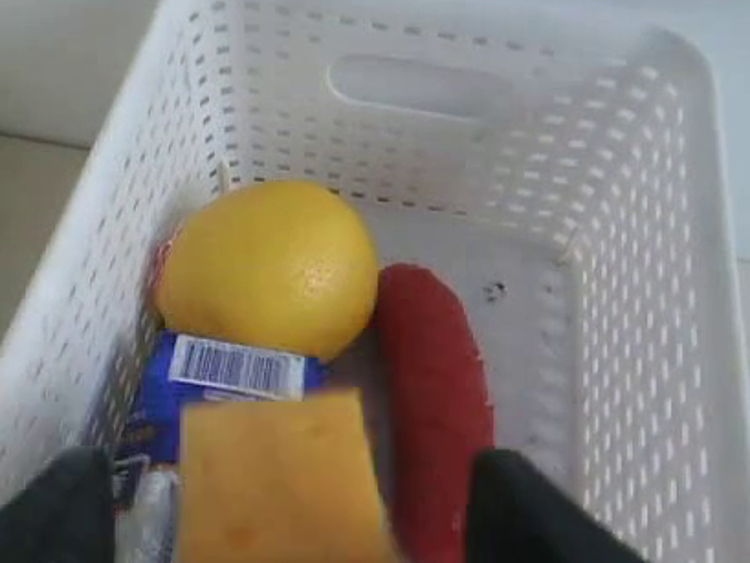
If you counted objects on each side of the photo's vertical midline, which side's count, left or right, would include the blue carton at (224, 380)?

left

If you edit the photo so the lemon at (266, 264) and the sausage at (435, 408) trade places, would the sausage at (435, 408) then be on the left or right of the lemon at (266, 264)?

left

Should a centred tool travel away from or towards the left side of the frame to grab the white basket at (620, 318)?

away from

If the blue carton at (224, 380) were dragged vertically to the bottom of the photo, would the bottom-right quarter contain it?

no

If the white basket at (620, 318) were pushed a little toward the right edge of the frame, would it get farther from the centre?

yes

If this photo were mirrored left-to-right, would the sausage at (435, 408) then appear to the right of the lemon at (266, 264)?

no

